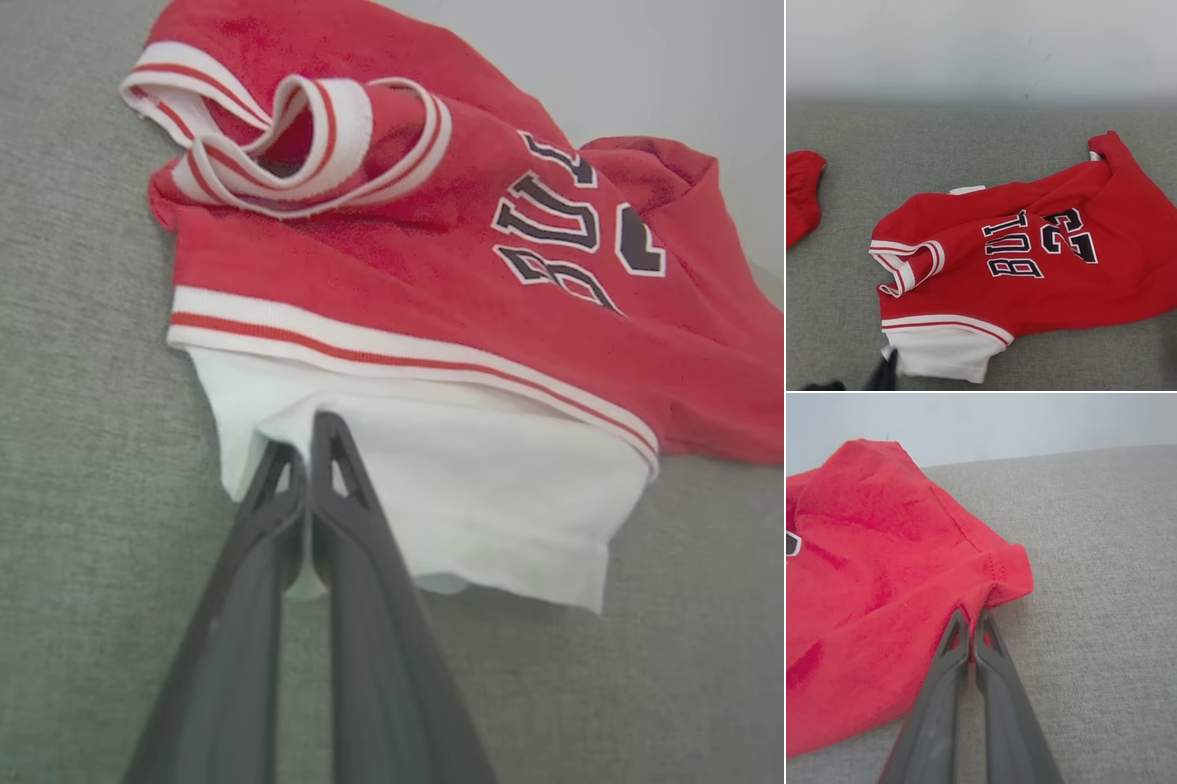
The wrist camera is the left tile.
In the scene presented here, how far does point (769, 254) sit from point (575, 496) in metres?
0.855

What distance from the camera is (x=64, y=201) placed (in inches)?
5.54

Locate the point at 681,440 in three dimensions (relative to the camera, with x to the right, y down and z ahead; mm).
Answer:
(119, 21, 240)

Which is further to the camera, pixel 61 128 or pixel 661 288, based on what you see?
pixel 661 288

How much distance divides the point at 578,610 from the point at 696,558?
6.9 centimetres

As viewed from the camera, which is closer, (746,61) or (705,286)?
(705,286)

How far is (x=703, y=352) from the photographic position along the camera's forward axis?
0.254 m

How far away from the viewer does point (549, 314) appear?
0.217 m

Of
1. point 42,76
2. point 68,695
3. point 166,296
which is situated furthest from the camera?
point 42,76

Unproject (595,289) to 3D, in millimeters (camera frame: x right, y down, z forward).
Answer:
(90, -46, 258)

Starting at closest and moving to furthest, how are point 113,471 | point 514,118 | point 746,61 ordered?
point 113,471
point 514,118
point 746,61

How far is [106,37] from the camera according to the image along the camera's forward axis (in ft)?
0.661

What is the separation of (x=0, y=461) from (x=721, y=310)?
0.356 m

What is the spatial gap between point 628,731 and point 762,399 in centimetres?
17.7

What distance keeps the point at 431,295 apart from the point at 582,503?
0.270 feet

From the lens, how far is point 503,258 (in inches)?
9.11

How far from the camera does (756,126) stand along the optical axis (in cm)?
69.1

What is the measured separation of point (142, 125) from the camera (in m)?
0.177

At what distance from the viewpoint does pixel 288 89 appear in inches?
5.60

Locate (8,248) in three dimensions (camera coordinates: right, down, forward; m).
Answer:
(-0.100, -0.038, 0.125)

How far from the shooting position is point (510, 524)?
6.13 inches

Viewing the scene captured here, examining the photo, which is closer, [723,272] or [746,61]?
[723,272]

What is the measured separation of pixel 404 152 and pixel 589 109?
568 millimetres
